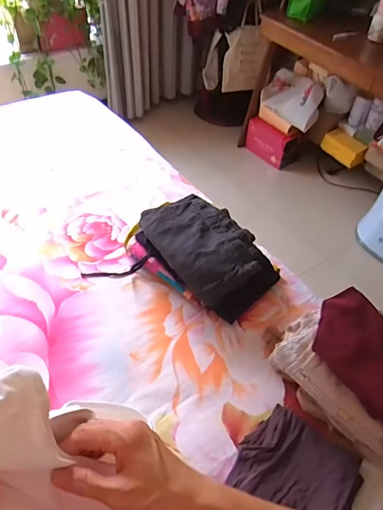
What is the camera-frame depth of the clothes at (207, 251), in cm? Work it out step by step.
Opposite edges: (150, 208), (250, 308)
Actual size across the line of sight ≈ 36.1 cm
Size in pixels = sqrt((250 - 150)^2 + (308 - 208)^2) = 141 px
Focal length ≈ 410 px
Depth = focal length * actual size / size in pixels = 410 * 36.1 / 141 = 105.0 cm
